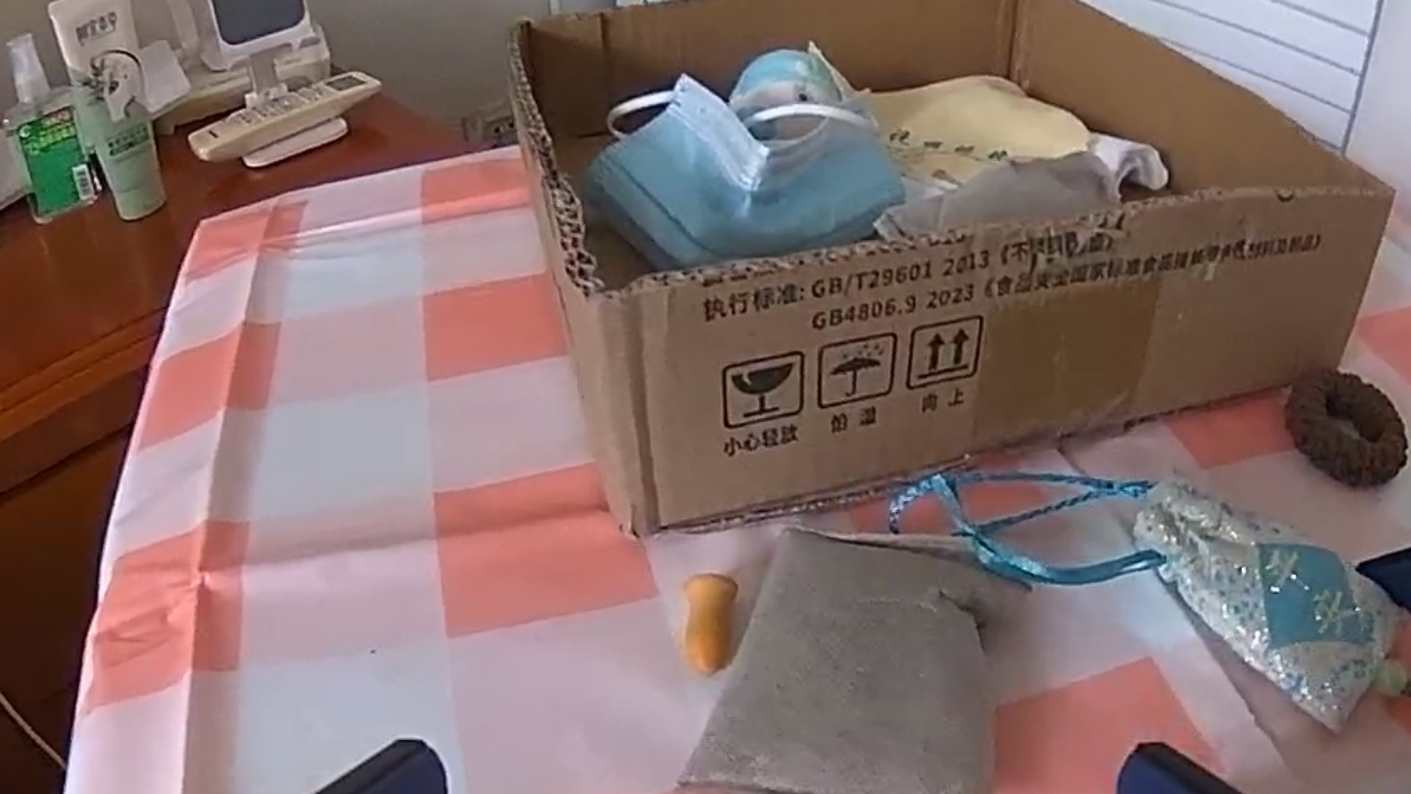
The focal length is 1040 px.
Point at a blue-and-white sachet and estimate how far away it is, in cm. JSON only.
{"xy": [1278, 601], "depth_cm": 22.9}
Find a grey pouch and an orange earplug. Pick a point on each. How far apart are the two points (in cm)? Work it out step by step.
Grey pouch: at (858, 669), depth: about 21.7 cm
Orange earplug: at (711, 621), depth: about 24.0 cm
Difference across the image: about 3.4 cm
Depth difference = 24.0 - 21.7 = 2.3 cm
Distance = sqrt(difference across the image^2 + depth difference^2) = sqrt(3.4^2 + 2.3^2) = 4.1 cm
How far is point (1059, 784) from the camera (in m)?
0.216
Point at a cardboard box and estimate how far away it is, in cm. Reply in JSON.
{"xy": [1014, 365], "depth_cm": 26.5}
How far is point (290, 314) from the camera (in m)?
0.350
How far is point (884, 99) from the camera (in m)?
0.427
